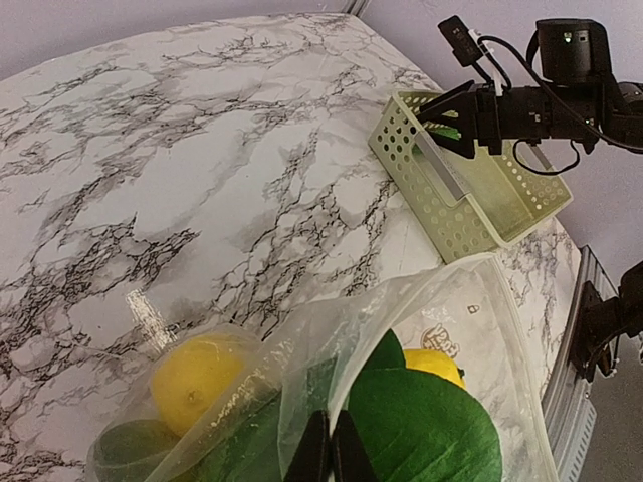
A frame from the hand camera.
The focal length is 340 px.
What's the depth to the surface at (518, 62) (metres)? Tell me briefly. The camera is separated from the surface at (518, 62) by 0.496 m.
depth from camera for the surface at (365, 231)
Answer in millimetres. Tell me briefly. The surface at (365, 231) appears at a camera distance of 338 mm.
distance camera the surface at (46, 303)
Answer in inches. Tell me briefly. Along the camera's viewing axis, the surface at (46, 303) is 7.4 in out.
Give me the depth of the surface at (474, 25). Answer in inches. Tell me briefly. From the viewpoint of this photo, the surface at (474, 25) is 20.2 in away.
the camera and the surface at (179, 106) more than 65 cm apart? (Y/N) N
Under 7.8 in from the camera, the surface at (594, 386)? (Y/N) N
